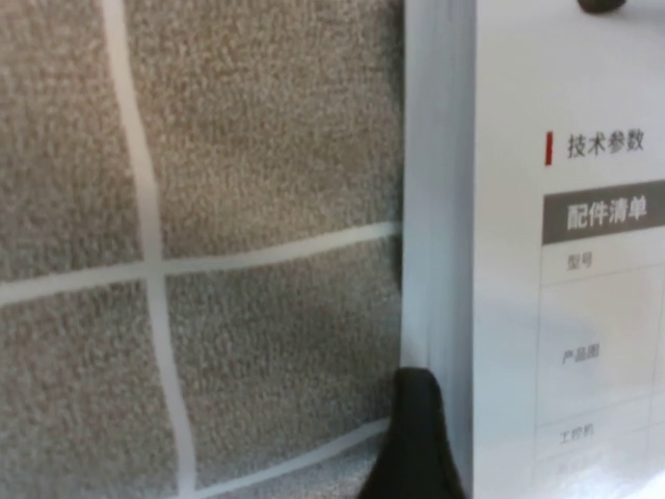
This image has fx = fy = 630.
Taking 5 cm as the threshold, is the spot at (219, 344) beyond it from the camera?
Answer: yes
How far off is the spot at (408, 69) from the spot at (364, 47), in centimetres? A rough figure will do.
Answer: 1
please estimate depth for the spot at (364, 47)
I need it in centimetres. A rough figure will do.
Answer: 11
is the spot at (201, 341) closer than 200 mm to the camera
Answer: yes
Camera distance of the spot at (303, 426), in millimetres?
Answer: 119
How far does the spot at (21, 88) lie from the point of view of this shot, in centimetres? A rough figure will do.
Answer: 9
